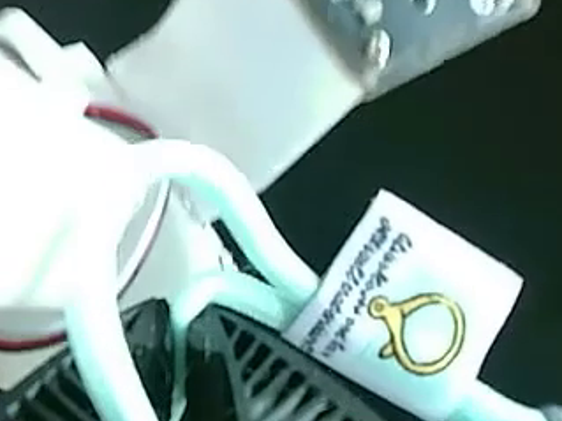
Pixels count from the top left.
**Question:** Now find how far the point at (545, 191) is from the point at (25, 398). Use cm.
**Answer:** about 36.0 centimeters

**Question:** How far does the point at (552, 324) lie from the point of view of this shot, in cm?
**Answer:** about 38.2 centimeters

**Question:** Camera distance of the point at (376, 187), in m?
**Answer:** about 0.408 meters

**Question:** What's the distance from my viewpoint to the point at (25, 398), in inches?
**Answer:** about 4.2 inches

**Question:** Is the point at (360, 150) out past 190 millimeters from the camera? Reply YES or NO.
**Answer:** YES

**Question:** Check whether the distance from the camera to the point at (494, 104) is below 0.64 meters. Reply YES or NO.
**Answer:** YES

